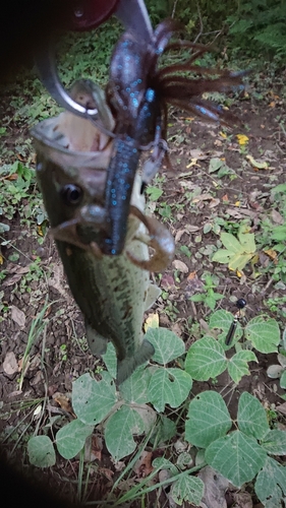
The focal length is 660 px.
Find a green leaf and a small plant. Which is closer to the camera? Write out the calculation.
Green leaf: pixel (236, 457), depth: about 82.5 cm
Small plant: pixel (216, 348), depth: about 91.3 cm
Compare the depths: 82.5 < 91.3
Answer: green leaf
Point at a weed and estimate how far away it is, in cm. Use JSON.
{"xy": [209, 292], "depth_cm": 115.8}
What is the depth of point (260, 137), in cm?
148.5
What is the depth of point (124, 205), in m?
0.55
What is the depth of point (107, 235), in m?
0.56
